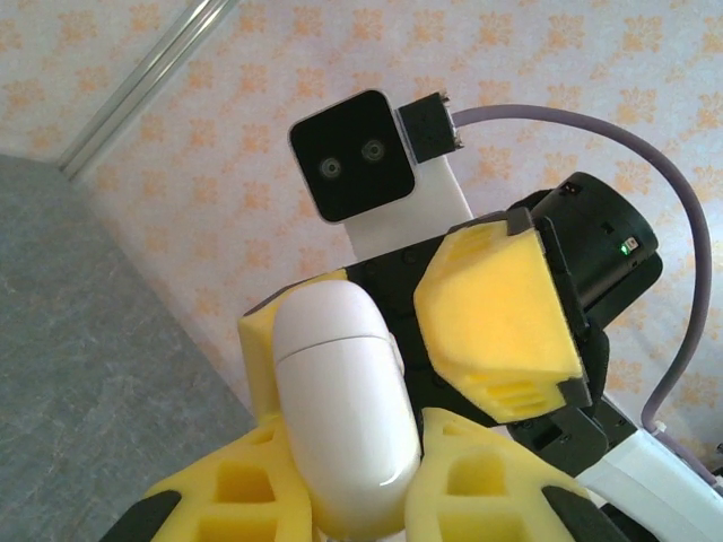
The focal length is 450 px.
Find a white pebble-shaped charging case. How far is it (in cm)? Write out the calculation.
Pixel: (337, 384)
Edge pixels: (286, 425), (408, 395)
Size in the image = √((408 − 286)² + (425 − 395)²) = 126 px
True size ≈ 2.0 cm
Distance = focal length × true size / size in the image = 450 × 2.0 / 126 = 7.1 cm
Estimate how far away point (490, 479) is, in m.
0.069
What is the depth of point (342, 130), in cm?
16.7
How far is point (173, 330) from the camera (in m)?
0.684
